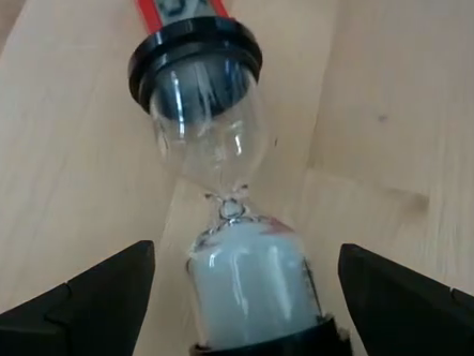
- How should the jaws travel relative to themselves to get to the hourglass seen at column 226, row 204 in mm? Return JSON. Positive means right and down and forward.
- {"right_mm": -6, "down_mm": -16, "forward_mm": 6}
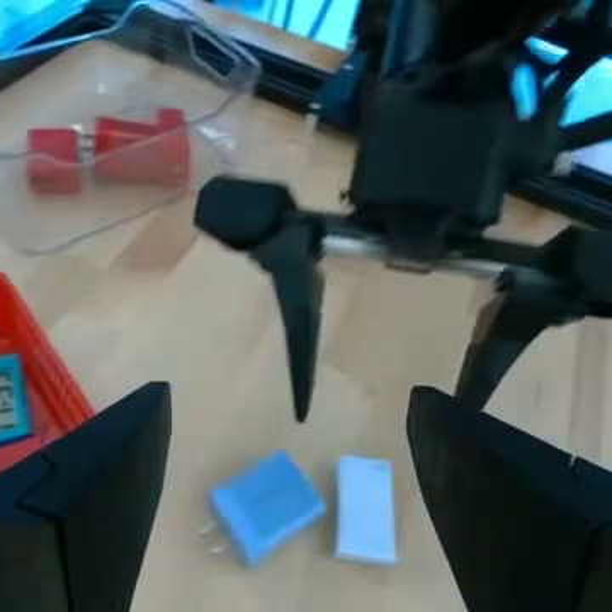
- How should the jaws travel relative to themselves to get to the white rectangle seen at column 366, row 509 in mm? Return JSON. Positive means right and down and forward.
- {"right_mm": 69, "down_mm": 175, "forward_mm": 181}
